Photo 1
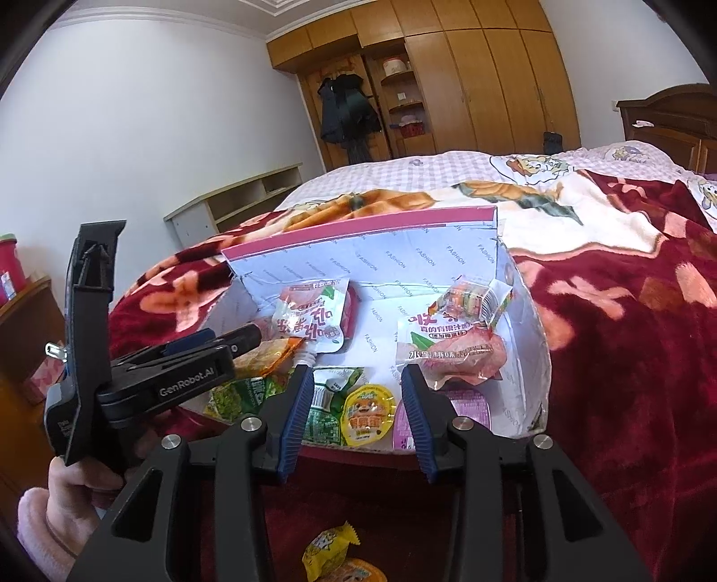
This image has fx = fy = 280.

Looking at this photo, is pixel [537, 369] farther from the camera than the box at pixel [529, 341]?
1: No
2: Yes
1: No
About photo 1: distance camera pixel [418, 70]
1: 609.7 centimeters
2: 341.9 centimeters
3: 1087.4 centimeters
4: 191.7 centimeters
4: 191.7 centimeters
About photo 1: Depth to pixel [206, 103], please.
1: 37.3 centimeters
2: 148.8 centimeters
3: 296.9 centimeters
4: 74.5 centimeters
2: 148.8 centimeters
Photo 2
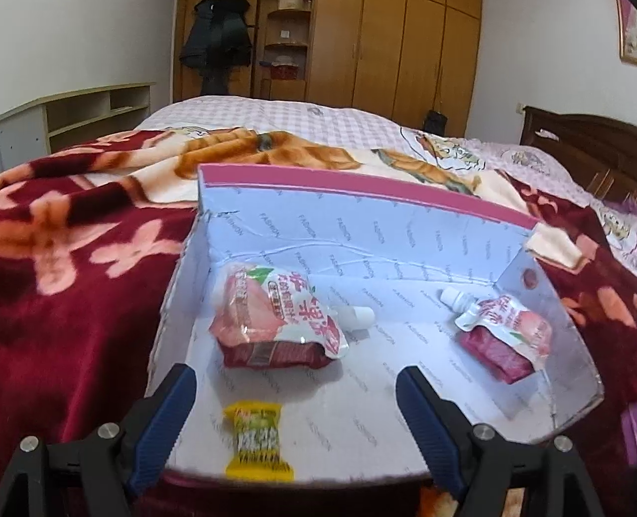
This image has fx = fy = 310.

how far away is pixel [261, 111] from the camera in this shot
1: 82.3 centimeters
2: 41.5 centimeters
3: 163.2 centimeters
1: 82.3 centimeters
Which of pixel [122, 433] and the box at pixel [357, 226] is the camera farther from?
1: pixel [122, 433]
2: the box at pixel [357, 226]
2: the box at pixel [357, 226]
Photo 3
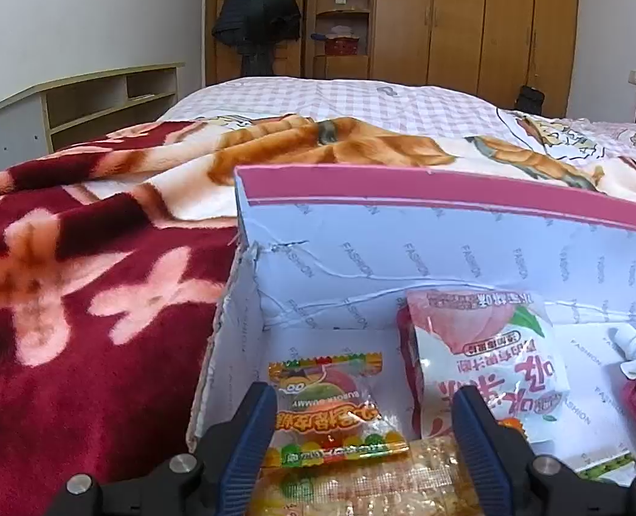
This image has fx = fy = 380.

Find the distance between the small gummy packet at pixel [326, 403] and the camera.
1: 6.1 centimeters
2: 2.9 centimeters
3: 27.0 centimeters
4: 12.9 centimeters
4: 12.9 centimeters
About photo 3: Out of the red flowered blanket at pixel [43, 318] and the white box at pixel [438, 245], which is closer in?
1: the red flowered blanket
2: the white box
2: the white box
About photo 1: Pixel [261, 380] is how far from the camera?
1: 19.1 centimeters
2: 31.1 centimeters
1: 19.1 centimeters
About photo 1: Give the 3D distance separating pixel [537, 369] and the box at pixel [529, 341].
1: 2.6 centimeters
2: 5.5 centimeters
1: 2.6 centimeters
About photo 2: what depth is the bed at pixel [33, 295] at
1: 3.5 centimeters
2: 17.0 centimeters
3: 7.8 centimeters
2: 17.0 centimeters
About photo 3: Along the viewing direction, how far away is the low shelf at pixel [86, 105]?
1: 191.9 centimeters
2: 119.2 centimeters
2: 119.2 centimeters
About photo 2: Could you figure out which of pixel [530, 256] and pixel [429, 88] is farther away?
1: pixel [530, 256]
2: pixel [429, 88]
2: pixel [429, 88]
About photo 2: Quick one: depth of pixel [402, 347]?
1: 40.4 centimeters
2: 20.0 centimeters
2: 20.0 centimeters
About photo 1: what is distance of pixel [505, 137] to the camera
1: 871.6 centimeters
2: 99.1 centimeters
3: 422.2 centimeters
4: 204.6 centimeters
4: 204.6 centimeters
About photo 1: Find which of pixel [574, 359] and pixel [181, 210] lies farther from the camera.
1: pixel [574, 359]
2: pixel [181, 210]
2: pixel [181, 210]
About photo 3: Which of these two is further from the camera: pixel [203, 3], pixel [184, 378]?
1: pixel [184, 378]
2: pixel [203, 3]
2: pixel [203, 3]
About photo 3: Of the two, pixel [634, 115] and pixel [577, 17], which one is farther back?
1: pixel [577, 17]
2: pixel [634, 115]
1: pixel [577, 17]
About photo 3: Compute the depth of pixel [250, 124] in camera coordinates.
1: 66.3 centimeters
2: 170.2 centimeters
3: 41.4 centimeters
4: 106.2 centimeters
1: 66.3 centimeters
